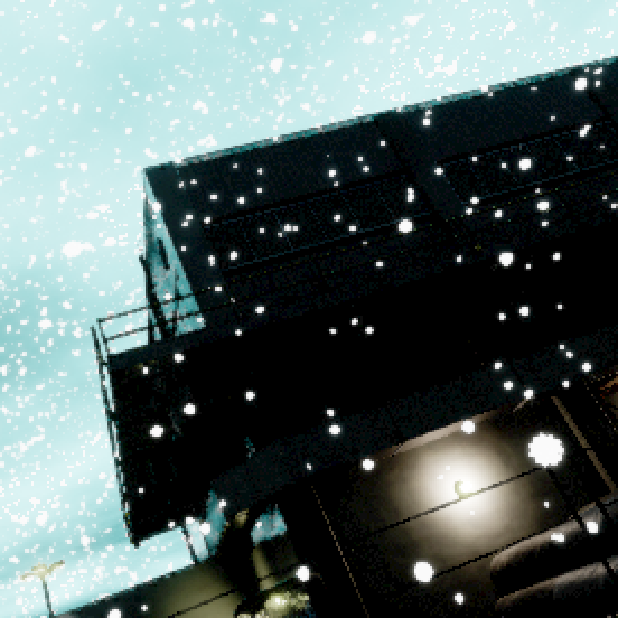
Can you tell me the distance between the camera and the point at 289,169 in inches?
887

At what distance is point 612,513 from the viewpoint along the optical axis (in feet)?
42.7

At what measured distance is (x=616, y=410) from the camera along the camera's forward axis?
20.4 meters

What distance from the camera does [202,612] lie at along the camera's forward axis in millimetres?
23426

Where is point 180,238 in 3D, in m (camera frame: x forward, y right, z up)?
(20.30, -3.82, 2.10)

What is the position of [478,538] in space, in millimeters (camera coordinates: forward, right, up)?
(18050, 3799, -5300)

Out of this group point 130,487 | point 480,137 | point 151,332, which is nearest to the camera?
point 130,487

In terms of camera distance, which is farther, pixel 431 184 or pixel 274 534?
pixel 431 184

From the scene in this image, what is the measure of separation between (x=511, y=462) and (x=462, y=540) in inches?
97.4

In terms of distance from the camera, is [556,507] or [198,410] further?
[198,410]

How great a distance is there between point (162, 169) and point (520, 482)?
1309 cm

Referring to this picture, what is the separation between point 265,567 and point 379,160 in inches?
513

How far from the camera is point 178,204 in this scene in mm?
20854

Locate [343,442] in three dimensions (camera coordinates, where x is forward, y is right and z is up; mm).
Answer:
(17093, 665, -2997)

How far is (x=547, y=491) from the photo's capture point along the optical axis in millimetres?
18949

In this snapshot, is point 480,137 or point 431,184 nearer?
point 431,184

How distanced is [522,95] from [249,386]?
15042 mm

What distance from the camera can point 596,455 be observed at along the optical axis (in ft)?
63.8

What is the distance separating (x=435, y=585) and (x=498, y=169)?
13.2 m

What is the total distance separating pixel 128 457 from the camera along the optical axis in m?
20.0

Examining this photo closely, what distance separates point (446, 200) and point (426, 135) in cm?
288

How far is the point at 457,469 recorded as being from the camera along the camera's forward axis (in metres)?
18.8

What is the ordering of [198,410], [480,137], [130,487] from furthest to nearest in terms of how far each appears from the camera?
1. [480,137]
2. [130,487]
3. [198,410]
